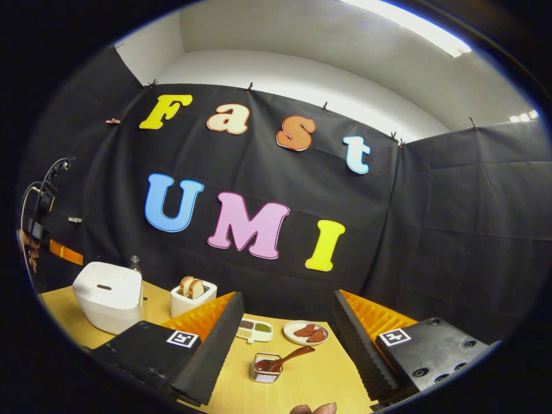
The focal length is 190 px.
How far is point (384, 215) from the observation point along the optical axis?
953 millimetres

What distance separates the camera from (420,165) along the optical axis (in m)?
0.84

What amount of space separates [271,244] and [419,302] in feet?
2.72

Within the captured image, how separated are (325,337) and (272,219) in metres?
0.66

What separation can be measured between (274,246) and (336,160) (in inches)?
24.60

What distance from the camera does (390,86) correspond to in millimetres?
1284

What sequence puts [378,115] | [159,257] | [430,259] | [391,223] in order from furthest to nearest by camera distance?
[378,115], [391,223], [159,257], [430,259]

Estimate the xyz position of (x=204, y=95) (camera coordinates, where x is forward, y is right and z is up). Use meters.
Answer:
(0.865, -0.450, 0.768)

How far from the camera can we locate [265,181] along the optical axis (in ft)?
2.95

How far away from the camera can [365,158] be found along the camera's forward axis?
0.98m

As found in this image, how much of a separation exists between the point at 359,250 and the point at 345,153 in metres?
0.64

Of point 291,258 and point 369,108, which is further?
point 369,108

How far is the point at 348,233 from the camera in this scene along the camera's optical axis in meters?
0.92

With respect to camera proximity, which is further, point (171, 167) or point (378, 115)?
point (378, 115)

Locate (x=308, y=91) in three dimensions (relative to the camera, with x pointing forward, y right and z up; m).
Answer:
(1.102, 0.223, 0.976)

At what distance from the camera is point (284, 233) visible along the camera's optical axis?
2.923 feet

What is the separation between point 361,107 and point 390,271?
135.6cm

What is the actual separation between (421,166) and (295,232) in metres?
0.89

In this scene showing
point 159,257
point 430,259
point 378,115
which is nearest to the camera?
point 430,259

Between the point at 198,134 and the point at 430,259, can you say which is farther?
the point at 198,134

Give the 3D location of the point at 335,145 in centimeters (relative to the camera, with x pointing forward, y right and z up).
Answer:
(96.7, 33.7, 40.7)

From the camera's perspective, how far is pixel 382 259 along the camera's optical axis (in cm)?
86.8

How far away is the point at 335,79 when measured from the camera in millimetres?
1144
